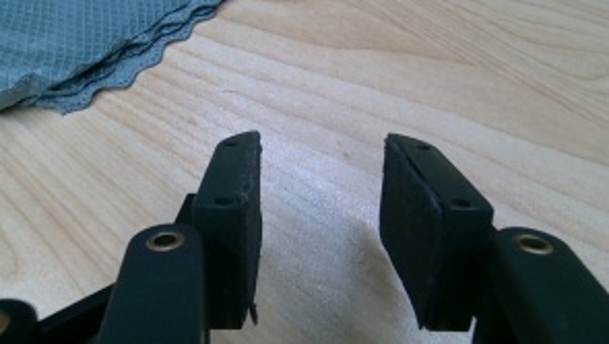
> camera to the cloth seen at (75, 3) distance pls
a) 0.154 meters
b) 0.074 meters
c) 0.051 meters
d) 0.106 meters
a
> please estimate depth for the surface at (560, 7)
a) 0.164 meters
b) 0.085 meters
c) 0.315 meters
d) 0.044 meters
a
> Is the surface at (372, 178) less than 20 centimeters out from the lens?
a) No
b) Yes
b
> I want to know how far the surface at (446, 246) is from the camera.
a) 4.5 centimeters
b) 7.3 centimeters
b
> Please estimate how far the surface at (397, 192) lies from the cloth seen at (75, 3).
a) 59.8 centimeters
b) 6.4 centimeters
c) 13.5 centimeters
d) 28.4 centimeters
c
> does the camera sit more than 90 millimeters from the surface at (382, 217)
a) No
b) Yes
b
